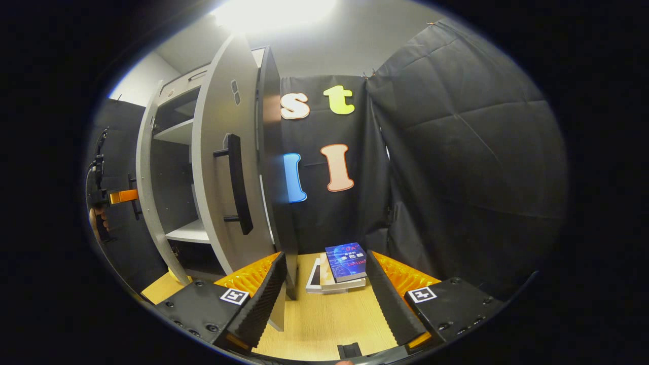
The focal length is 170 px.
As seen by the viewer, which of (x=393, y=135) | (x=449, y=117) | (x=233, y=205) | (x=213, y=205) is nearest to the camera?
(x=213, y=205)

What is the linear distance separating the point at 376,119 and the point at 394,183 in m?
0.493

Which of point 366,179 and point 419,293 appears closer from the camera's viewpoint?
point 419,293

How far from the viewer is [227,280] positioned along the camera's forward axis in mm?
82

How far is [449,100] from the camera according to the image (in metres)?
0.392

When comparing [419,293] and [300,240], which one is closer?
[419,293]

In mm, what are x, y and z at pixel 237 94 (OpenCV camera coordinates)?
(-174, -204, 236)

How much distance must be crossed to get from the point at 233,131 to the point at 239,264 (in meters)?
0.252

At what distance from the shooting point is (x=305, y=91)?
97.2cm

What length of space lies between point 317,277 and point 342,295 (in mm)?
150

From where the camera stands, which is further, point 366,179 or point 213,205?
point 366,179

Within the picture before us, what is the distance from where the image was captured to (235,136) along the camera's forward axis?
0.593 feet

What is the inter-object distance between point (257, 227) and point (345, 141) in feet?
2.778

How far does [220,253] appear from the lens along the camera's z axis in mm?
162

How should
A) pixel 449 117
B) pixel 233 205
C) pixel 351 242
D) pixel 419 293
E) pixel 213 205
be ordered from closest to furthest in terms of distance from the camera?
pixel 419 293 < pixel 213 205 < pixel 233 205 < pixel 449 117 < pixel 351 242

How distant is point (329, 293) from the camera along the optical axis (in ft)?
1.703

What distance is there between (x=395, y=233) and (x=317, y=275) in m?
0.569

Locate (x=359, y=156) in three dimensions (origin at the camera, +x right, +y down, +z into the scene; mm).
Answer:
(213, -216, 1016)

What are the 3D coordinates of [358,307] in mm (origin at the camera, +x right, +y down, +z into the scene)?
(116, 490, 417)

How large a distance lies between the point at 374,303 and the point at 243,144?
686mm

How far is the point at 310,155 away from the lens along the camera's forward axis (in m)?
0.980

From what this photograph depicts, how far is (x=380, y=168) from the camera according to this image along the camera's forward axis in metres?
0.983

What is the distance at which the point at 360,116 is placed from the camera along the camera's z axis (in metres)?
1.008
